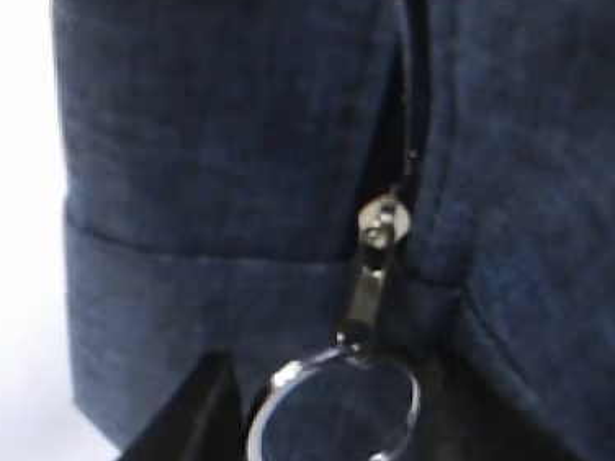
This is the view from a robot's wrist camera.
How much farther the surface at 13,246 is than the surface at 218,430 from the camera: 142 mm.
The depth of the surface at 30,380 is 205 mm.
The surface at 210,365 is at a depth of 109 mm.
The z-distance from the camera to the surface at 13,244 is 238 mm.
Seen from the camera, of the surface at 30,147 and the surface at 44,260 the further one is the surface at 30,147.
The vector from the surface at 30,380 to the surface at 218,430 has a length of 125 mm.
